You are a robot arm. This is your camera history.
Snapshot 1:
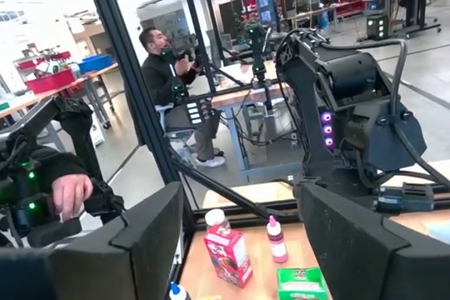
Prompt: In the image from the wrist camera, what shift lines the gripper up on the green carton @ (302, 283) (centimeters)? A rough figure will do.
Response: Roughly 12 cm to the right and 28 cm down.

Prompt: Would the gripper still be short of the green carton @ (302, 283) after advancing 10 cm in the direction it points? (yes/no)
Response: Yes

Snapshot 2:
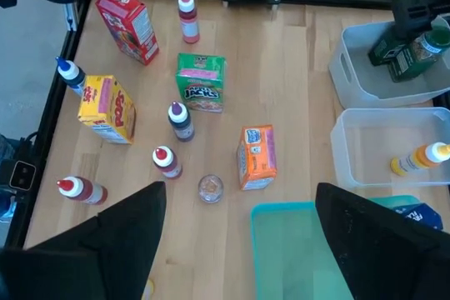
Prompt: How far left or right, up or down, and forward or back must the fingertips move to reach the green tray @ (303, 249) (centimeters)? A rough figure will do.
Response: About 13 cm to the right, 25 cm down and 26 cm forward.

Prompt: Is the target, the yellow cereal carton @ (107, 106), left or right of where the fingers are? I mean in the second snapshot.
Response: Left, no doubt.

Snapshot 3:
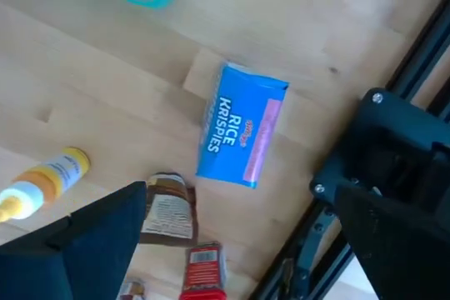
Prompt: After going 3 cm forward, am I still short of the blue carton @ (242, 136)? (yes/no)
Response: Yes

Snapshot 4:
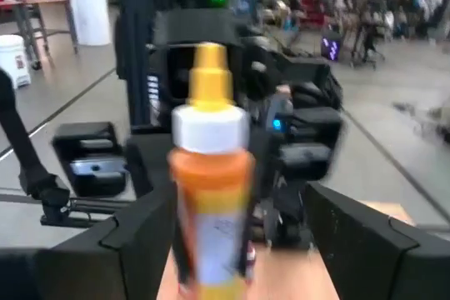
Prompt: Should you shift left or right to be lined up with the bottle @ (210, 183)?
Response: Hmm, left.

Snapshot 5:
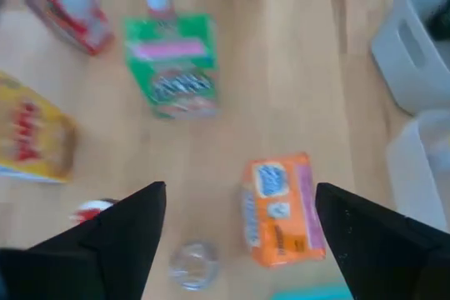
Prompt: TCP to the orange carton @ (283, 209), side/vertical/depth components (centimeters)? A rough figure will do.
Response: Approximately 3 cm to the right, 4 cm down and 5 cm forward.

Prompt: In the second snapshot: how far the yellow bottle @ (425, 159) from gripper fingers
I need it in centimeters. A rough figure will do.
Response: 42 cm.

